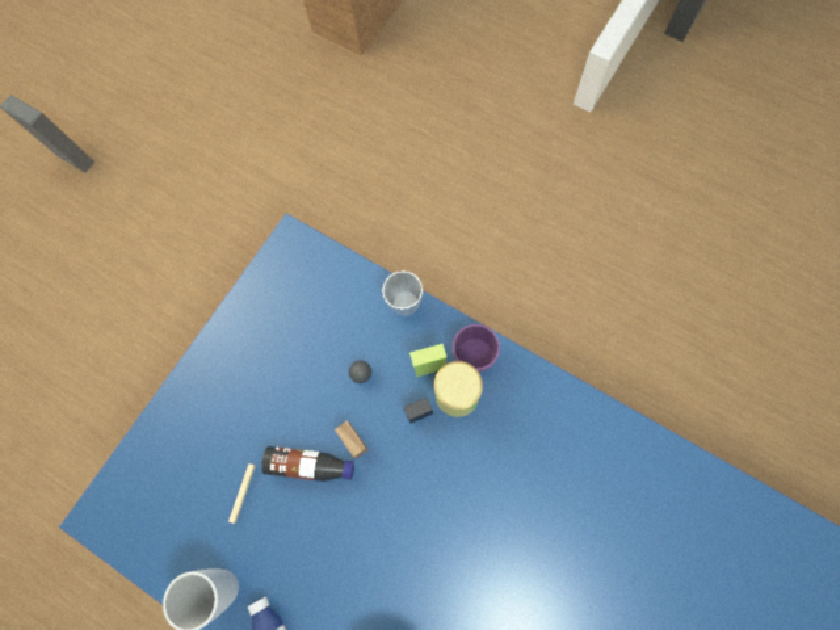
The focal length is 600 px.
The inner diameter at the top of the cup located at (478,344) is 7.1 centimeters.
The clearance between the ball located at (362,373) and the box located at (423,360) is 7.1 centimeters.
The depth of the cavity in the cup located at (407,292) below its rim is 7.5 centimeters.
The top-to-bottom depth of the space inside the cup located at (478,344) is 5.9 centimeters.
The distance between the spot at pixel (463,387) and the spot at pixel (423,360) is 8.0 centimeters.
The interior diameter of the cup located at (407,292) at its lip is 6.3 centimeters.
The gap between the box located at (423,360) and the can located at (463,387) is 1.3 centimeters.
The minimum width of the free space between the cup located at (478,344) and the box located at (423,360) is 1.5 centimeters.
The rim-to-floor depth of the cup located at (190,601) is 11.8 centimeters.
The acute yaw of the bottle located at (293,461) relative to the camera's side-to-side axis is 7 deg.
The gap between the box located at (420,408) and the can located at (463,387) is 1.3 centimeters.
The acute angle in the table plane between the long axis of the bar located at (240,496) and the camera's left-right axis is 74 deg.
